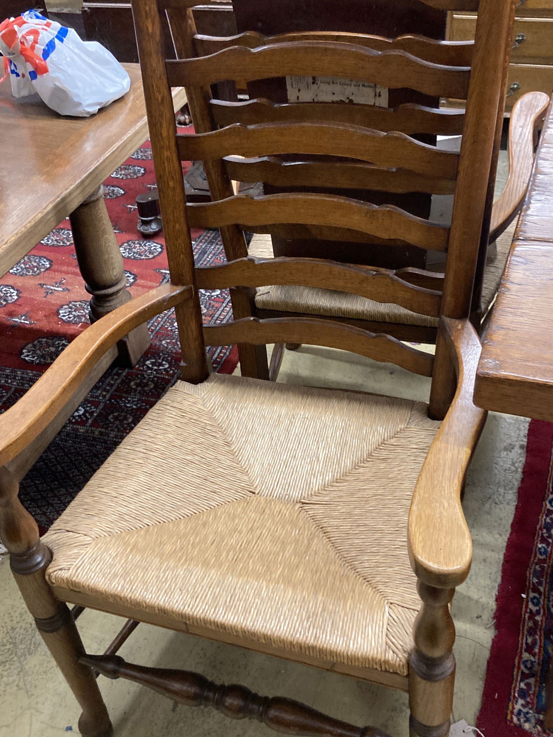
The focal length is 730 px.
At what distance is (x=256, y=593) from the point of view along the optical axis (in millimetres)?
974

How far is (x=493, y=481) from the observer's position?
1698 millimetres

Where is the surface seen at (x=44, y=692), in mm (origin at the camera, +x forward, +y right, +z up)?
(1399, -442, -618)

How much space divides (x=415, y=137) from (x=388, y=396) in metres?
0.53

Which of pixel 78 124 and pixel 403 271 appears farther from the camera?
pixel 78 124

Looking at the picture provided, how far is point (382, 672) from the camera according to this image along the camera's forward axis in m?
0.91

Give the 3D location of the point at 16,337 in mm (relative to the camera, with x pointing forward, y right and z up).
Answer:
(2258, -799, 95)

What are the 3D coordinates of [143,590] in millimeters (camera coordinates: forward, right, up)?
(994, -180, -302)

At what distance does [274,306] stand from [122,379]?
714 mm

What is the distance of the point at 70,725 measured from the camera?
1345 mm

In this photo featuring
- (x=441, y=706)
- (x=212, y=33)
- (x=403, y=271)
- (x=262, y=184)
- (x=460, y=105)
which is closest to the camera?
(x=441, y=706)

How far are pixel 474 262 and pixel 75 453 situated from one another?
3.87ft

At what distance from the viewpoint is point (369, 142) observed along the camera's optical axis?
106 cm

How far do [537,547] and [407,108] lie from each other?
975mm

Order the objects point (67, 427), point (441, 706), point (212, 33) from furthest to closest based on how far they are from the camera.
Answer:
point (212, 33)
point (67, 427)
point (441, 706)

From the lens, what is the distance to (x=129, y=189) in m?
2.93

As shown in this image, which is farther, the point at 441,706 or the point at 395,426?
the point at 395,426

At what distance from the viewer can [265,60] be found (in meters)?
1.05

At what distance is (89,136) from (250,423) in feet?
2.41

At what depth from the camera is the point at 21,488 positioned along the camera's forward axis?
1.79 metres

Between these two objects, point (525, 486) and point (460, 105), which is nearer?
point (525, 486)

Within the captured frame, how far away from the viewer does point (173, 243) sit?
1.25 meters

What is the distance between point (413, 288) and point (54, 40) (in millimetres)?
999
